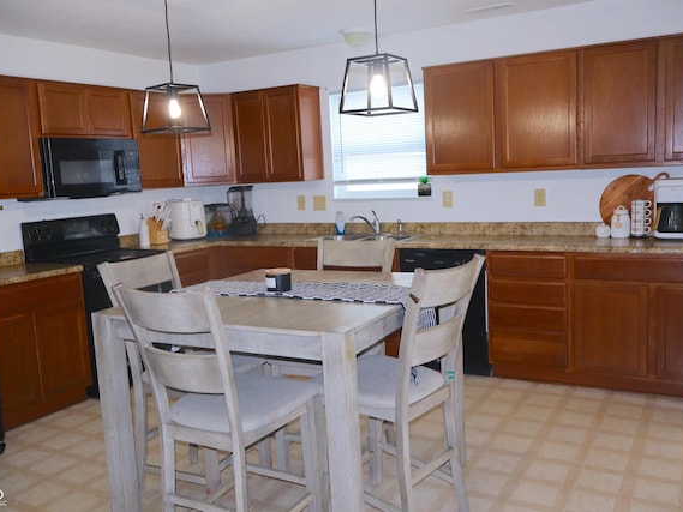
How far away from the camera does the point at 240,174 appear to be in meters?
5.08

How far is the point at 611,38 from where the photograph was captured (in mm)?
3814

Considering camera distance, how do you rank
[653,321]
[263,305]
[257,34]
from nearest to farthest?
1. [263,305]
2. [653,321]
3. [257,34]

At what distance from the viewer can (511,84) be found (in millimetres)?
3870

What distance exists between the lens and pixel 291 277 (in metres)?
2.79

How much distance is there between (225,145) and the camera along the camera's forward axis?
16.5 ft

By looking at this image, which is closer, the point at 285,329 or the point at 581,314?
the point at 285,329

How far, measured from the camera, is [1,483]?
289 centimetres

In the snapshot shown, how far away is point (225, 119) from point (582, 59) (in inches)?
107

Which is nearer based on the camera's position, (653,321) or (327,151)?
(653,321)

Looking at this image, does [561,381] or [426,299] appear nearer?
[426,299]

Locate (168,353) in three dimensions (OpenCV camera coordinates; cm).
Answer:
(-56, 31, 201)

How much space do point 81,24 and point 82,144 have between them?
73 cm

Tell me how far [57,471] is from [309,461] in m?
1.44

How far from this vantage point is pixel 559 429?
3136 mm

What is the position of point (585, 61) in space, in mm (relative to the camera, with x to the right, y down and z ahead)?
(1445, -1153, 3651)

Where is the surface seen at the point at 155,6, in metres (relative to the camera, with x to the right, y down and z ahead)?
(-1.05, -1.40, 3.51)

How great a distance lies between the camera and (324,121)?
4.97m

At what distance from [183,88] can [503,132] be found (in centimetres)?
209

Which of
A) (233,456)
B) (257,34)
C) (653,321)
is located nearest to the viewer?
(233,456)

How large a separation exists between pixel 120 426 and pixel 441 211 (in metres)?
2.82

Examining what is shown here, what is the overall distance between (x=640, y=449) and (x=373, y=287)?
1.49 m

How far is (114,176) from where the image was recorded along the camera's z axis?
4283 mm
